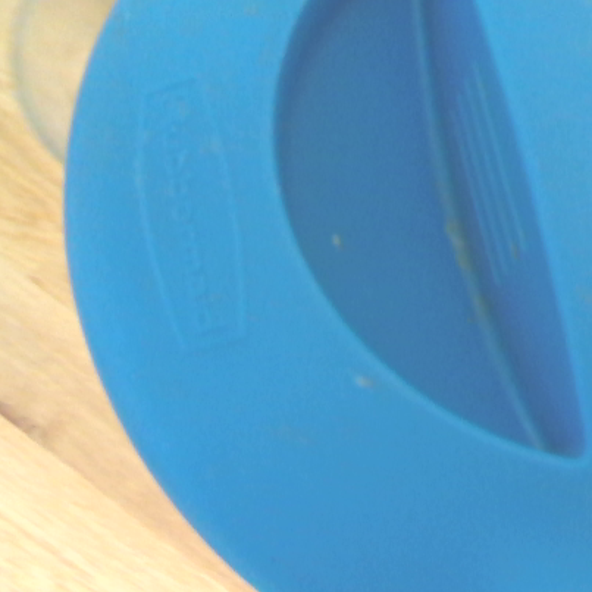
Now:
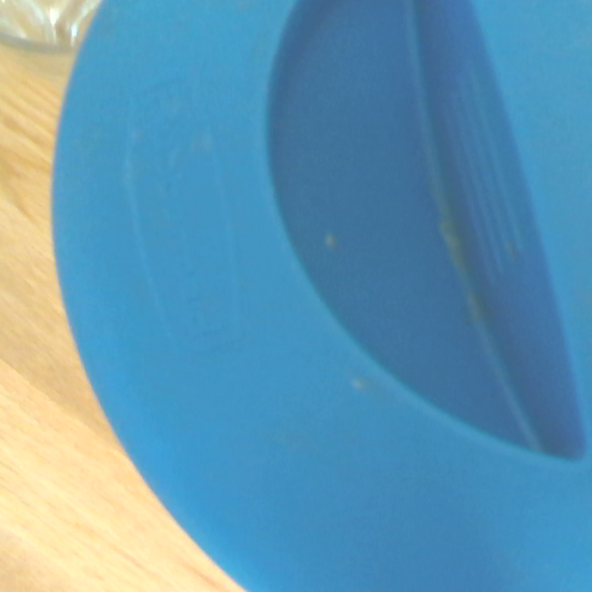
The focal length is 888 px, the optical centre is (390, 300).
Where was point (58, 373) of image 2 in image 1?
[148, 497]
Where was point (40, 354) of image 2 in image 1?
[131, 479]
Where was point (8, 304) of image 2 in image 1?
[99, 432]
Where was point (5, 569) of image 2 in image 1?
out of view
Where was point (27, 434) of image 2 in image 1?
[120, 560]
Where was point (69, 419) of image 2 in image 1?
[161, 543]
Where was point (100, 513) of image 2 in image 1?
out of view
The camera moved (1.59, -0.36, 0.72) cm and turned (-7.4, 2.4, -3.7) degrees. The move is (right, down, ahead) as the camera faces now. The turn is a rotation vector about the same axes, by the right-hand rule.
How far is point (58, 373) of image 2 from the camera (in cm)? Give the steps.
Match in image 1: (148, 497)
Lens distortion: small
Without the rotation = (148, 497) rotated by (7.4, -2.4, 3.7) degrees = (104, 364)
Disparity in x = 104 - 58 = 46 px
Pixels from centre = 104 - 390 = -286 px
Depth = (focal length · move right - pixels from centre · move ahead) / disparity = (888 · 1.59 - (-286) · 0.72) / 46 = (1411.92 - (-205.92)) / 46 = 1617.84 / 46 = 35.2 cm
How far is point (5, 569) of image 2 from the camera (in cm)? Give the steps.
Match in image 1: out of view, so can't triangulate
Depth ≈ 35.7 cm
